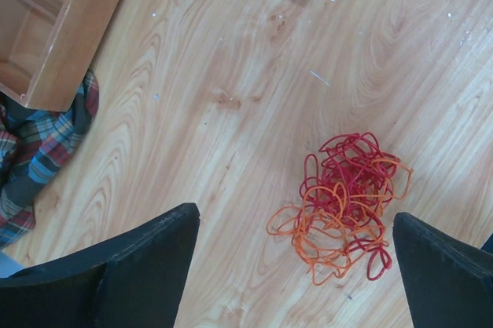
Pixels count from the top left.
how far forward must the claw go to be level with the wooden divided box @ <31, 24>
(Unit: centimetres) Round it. 26
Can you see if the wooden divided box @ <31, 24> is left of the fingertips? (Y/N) Y.
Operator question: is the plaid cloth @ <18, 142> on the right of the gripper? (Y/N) N.
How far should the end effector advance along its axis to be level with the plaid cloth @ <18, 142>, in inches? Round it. 7
